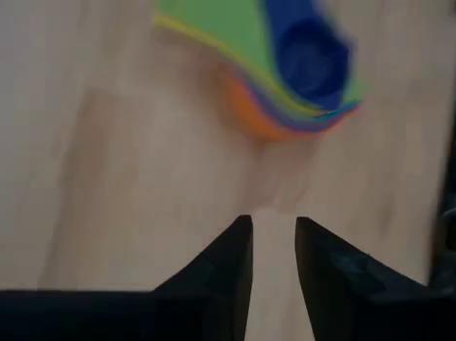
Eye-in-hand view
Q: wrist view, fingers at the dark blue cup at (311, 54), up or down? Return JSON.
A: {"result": "up"}
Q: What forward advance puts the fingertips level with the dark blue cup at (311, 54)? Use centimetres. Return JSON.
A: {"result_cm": 13}
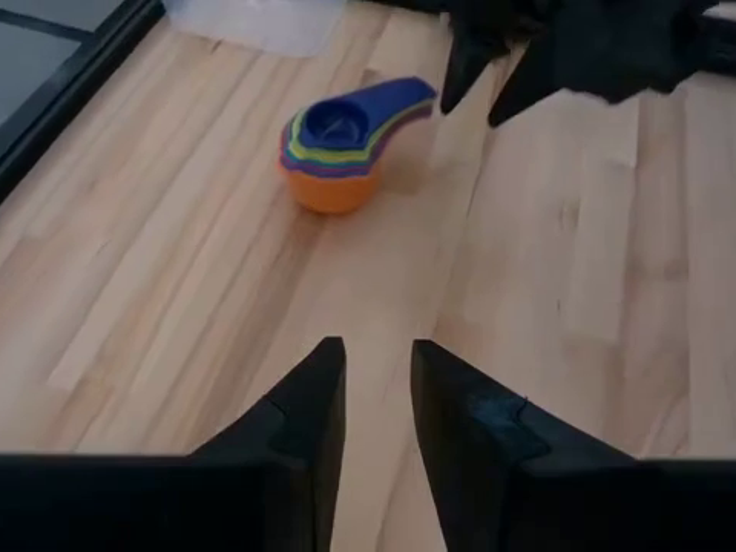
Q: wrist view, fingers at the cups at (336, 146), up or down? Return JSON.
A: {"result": "up"}
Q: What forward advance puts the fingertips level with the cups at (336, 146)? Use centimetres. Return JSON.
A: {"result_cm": 29}
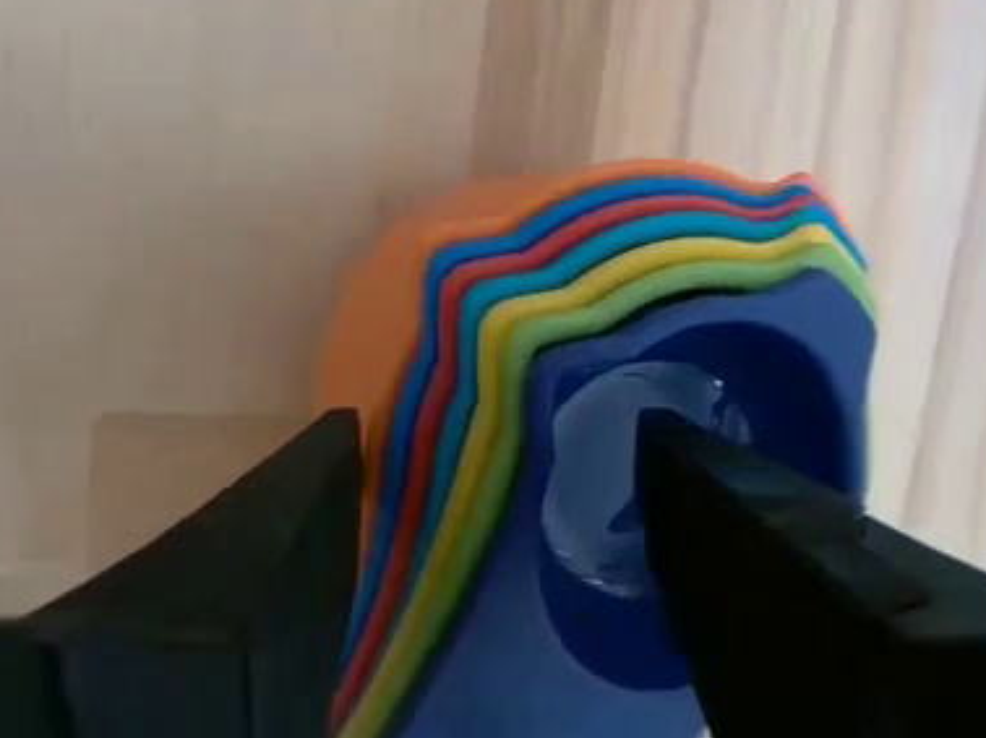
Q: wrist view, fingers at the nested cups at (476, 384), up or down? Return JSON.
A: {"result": "up"}
